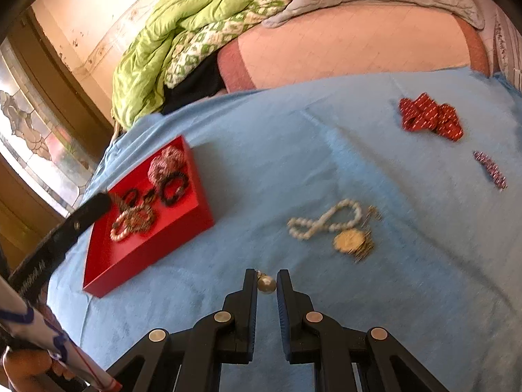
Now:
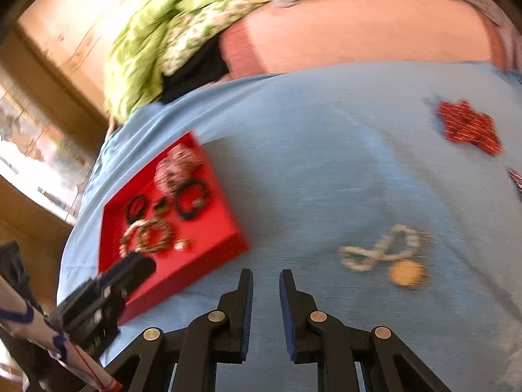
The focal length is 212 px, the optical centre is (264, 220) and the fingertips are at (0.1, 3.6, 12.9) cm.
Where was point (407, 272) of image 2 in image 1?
[350, 241]
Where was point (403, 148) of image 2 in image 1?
[360, 140]
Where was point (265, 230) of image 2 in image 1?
[228, 211]
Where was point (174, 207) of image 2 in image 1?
[159, 195]
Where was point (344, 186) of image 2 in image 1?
[300, 173]
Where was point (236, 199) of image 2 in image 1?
[209, 188]
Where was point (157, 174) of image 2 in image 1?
[149, 169]
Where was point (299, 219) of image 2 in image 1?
[257, 200]
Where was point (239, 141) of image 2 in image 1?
[220, 144]
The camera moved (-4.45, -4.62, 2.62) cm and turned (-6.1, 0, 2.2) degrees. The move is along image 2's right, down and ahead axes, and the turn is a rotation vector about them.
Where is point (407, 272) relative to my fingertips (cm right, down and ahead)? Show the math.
In image 1: (350, 241)
Lens distortion: too large to triangulate
Depth by eye: about 14.1 cm
Right of the camera: about 11.7 cm
Down from the camera: about 4.3 cm
From the fingertips = (right, down, depth) - fingertips = (11.7, 4.3, 14.1) - (0.1, 3.6, 12.9) = (11.6, 0.7, 1.2) cm
Would the fingertips close on that exact spot? no
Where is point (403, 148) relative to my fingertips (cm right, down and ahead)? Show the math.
In image 1: (360, 140)
Lens distortion: too large to triangulate
Depth by eye: about 19.3 cm
Right of the camera: about 15.9 cm
Down from the camera: about -8.2 cm
From the fingertips = (right, down, depth) - fingertips = (15.9, -8.2, 19.3) - (0.1, 3.6, 12.9) = (15.8, -11.8, 6.4) cm
Would the fingertips close on that exact spot? no
